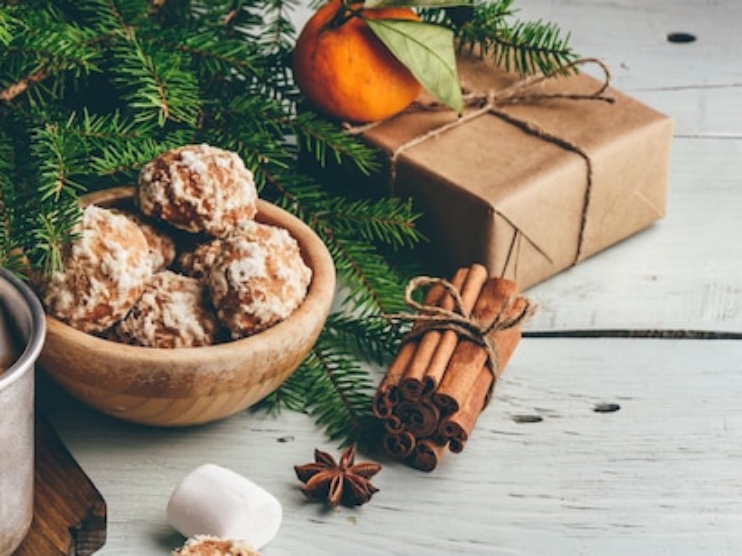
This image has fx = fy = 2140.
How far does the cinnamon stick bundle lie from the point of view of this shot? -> ~68.9 cm
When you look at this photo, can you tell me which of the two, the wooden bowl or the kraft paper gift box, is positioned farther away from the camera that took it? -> the kraft paper gift box
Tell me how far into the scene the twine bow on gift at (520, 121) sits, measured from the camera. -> ~76.9 cm
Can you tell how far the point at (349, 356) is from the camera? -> ~72.4 cm
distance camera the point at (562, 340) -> ~73.7 cm
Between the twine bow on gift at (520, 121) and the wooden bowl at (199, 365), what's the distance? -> ~19.0 cm
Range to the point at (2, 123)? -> ~71.4 cm
